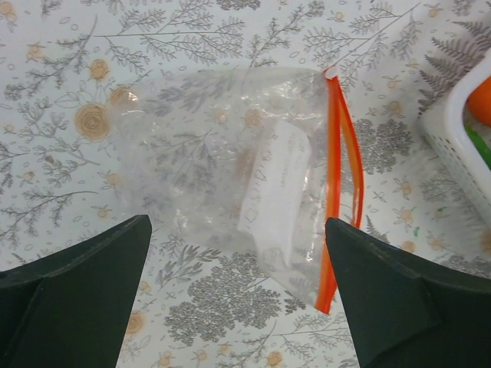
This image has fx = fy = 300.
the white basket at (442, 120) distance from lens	24.9cm
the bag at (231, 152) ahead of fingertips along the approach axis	16.7cm
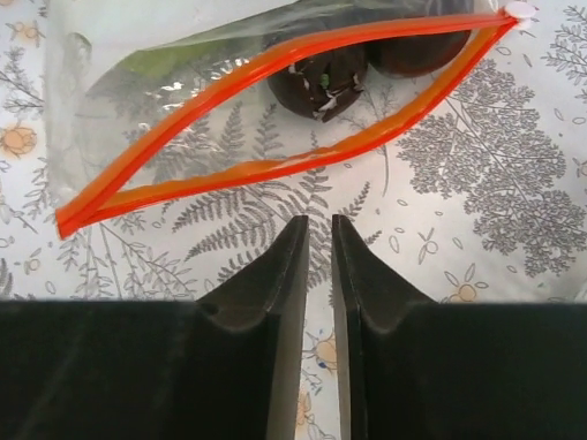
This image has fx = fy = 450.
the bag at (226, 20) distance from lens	18.0cm
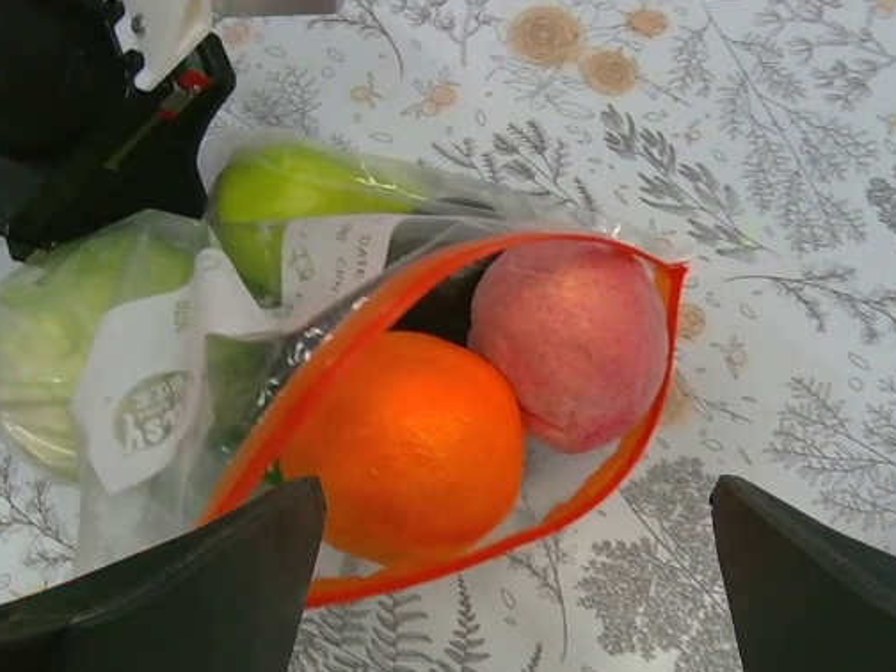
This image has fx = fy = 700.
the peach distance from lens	22.5cm
